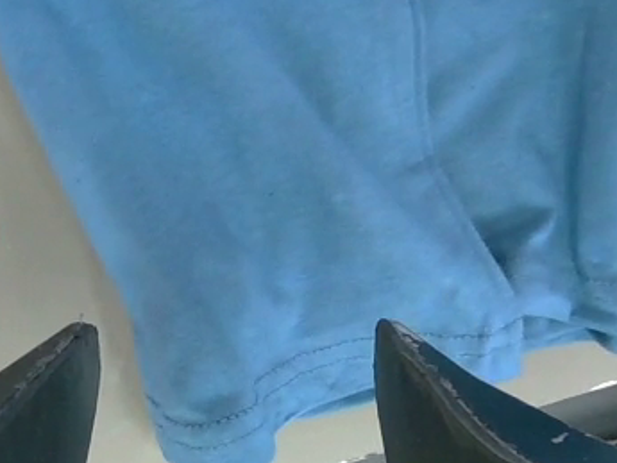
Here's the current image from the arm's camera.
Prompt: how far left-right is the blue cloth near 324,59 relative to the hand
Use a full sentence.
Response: To be in line with the blue cloth near 324,59, the fingertips should slide 2.4 cm right.

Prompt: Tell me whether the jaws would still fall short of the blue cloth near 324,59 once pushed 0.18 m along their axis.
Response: Nope.

